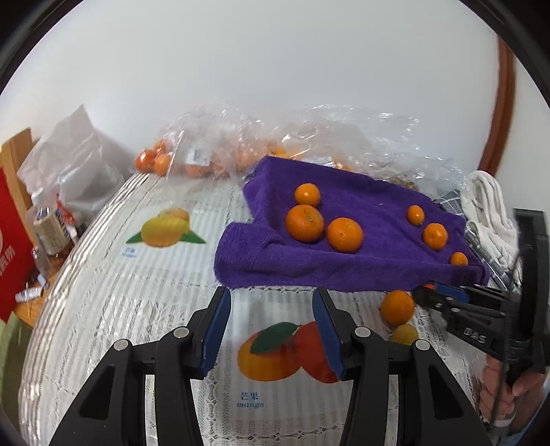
[request] What depth would a depth sensor at the camera report for pixel (x=287, y=89) in inches? Roughly is fine. Number only.
[reply] 13
[request] Tell me the distance between the camera and pixel (x=174, y=97). I need it in inches. Roughly is fine. Number only.
[reply] 13
[request] For this image, determine the depth of pixel (x=302, y=171). I need it in inches. Roughly is fine. Number only.
[reply] 12
[request] What is the depth separation between pixel (x=338, y=208) and pixel (x=156, y=112), the farther of the two in inches? Roughly is fine. Number only.
[reply] 2
[request] Is the distance from the camera to pixel (x=300, y=91) smaller than the distance from the camera to pixel (x=366, y=266)? Return a boolean.
[reply] False
[request] Please estimate how far pixel (x=302, y=171) lies from pixel (x=174, y=97). I need it in inches. Roughly is fine. Number only.
[reply] 12
[request] How far from pixel (x=287, y=89) is pixel (x=156, y=112) in inches? Roughly is fine. Number only.
[reply] 11
